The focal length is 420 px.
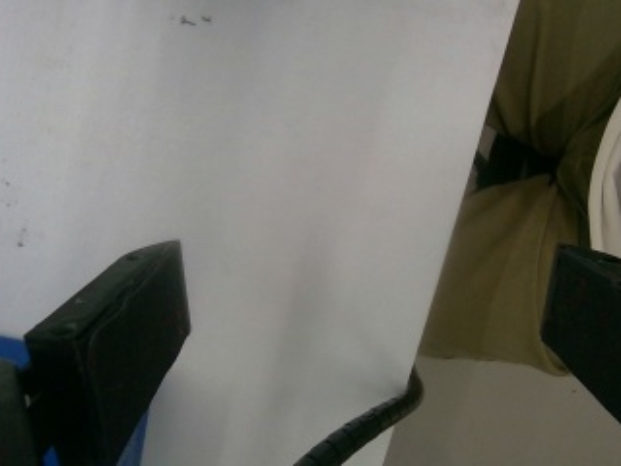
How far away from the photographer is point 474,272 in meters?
0.351

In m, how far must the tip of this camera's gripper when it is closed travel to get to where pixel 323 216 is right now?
0.116

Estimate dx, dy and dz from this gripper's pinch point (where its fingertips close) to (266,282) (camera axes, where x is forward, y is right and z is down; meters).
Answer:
(0.118, -0.037, 0.019)

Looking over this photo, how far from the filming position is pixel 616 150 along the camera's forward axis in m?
0.307

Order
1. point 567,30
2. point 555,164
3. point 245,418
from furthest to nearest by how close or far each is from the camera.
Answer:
point 555,164 > point 567,30 > point 245,418

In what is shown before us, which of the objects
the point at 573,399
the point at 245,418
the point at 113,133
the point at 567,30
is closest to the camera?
the point at 113,133

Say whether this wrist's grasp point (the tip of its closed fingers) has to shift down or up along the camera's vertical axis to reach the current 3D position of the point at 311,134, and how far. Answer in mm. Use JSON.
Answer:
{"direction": "up", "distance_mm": 59}

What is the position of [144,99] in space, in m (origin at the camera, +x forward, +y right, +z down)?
(0.217, -0.085, -0.068)

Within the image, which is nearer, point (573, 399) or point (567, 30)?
point (567, 30)

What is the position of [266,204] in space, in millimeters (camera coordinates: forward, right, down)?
(226, -23, -15)

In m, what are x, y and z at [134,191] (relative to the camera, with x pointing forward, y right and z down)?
(0.223, -0.092, -0.022)

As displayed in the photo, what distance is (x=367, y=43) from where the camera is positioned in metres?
0.218

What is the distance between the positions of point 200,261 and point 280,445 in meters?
0.117

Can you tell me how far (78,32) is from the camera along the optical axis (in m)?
0.212

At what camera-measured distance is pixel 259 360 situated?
9.31 inches

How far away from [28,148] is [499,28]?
0.253 m

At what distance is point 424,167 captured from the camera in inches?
8.92

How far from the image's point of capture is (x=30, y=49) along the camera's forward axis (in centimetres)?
21.3

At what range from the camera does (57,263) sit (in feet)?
0.742

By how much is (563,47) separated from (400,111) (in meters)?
0.199

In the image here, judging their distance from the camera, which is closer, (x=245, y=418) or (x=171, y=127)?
(x=171, y=127)

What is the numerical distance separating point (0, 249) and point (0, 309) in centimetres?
3.3

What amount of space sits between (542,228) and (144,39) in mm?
323

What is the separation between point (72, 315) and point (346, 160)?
17.8 centimetres

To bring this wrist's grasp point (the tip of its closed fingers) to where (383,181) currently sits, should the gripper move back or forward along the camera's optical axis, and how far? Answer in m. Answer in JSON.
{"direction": "forward", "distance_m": 0.114}

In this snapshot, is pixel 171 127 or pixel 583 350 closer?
pixel 583 350

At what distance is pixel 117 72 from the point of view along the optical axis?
8.48 inches
